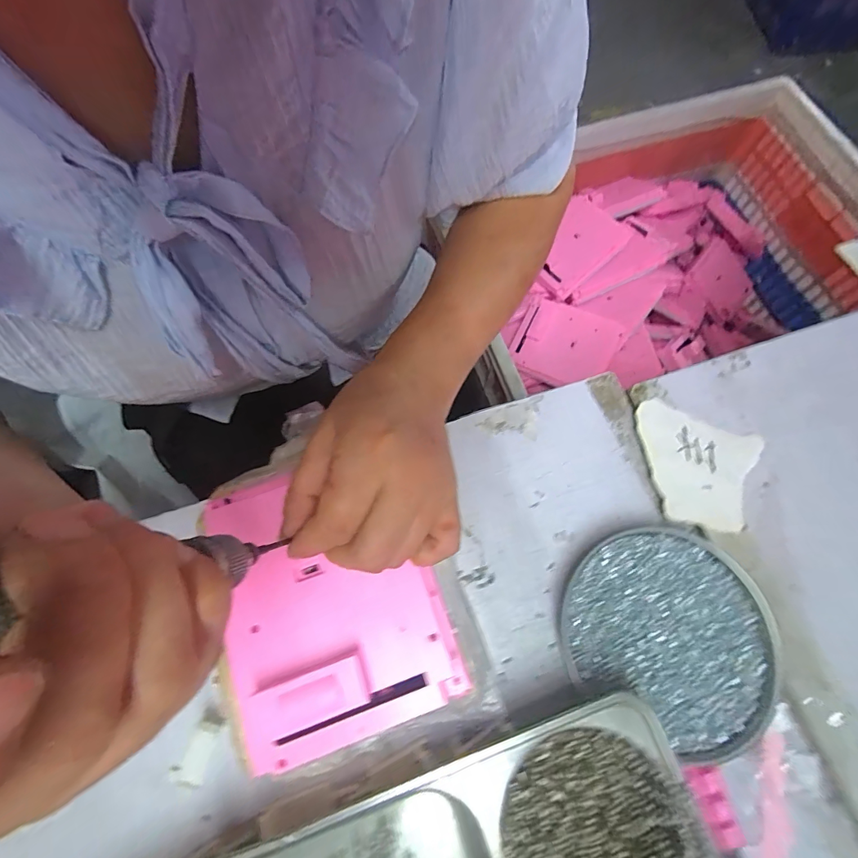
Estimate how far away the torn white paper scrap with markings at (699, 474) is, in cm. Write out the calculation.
Endpoints: (634, 415), (764, 448)
Real size ≈ 10.5 cm
Size in the image = √((764 - 634)² + (448 - 415)²) = 134 px
Focal length ≈ 400 px
Distance = focal length × real size / size in the image = 400 × 10.5 / 134 = 31.3 cm
